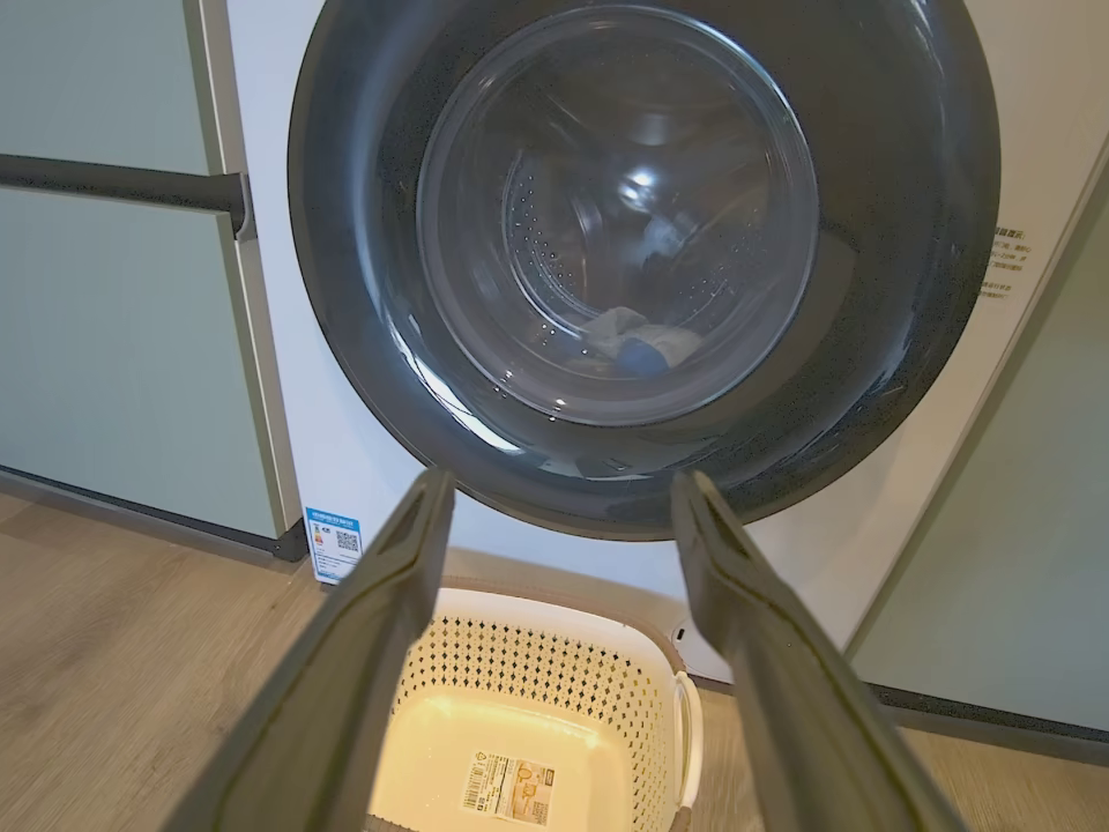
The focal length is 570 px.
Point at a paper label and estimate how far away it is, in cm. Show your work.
Pixel: (507, 787)
Edges: (467, 780), (551, 796)
Size in the image = sqrt((551 - 467)^2 + (796 - 780)^2) = 86 px
Actual size ≈ 8.1 cm
Distance from the camera = focal length * actual size / size in the image = 570 * 8.1 / 86 = 53.7 cm
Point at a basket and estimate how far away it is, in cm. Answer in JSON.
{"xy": [543, 729], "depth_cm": 58.5}
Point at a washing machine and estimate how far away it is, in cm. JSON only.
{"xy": [635, 235], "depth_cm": 43.3}
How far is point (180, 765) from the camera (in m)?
0.54
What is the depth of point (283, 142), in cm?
43.5
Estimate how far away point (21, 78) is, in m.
0.46
